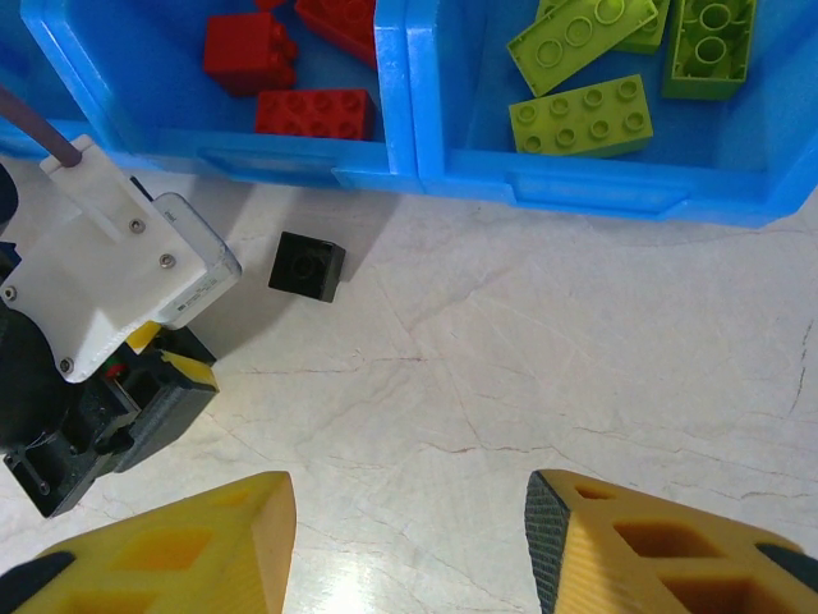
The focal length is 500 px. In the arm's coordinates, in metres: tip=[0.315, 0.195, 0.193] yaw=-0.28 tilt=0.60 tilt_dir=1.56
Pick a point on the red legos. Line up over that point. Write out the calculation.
Red legos: pixel (313, 114)
Where the gripper would land: (469, 411)
Offset right in the picture ≈ -0.079 m
Offset up in the picture ≈ 0.162 m
Picture right, in the arm's axes = (cos(yaw), sin(yaw)) = (cos(-0.28), sin(-0.28)) = (0.961, -0.276)
Picture up, in the arm's axes = (-sin(yaw), cos(yaw)) = (0.276, 0.961)
Move = offset right · picture right + offset up · picture up = -0.079 · (0.961, -0.276) + 0.162 · (0.276, 0.961) = (-0.031, 0.177) m
Target = tip + move = (0.315, 0.195) + (-0.031, 0.177) = (0.284, 0.372) m
Distance to move = √((-0.031)² + 0.177²) = 0.180 m
Already lined up (within 0.02 m)? 0.180 ≥ 0.02, so no
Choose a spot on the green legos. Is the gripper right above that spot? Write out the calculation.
Green legos: pixel (582, 115)
Where the gripper would land: (469, 411)
Offset right in the picture ≈ 0.061 m
Offset up in the picture ≈ 0.147 m
Picture right, in the arm's axes = (cos(yaw), sin(yaw)) = (cos(-0.28), sin(-0.28)) = (0.961, -0.276)
Picture up, in the arm's axes = (-sin(yaw), cos(yaw)) = (0.276, 0.961)
Move = offset right · picture right + offset up · picture up = 0.061 · (0.961, -0.276) + 0.147 · (0.276, 0.961) = (0.099, 0.124) m
Target = tip + move = (0.315, 0.195) + (0.099, 0.124) = (0.414, 0.319) m
Distance to move = √(0.099² + 0.124²) = 0.159 m
Lined up (within 0.02 m)? 0.159 ≥ 0.02, so no
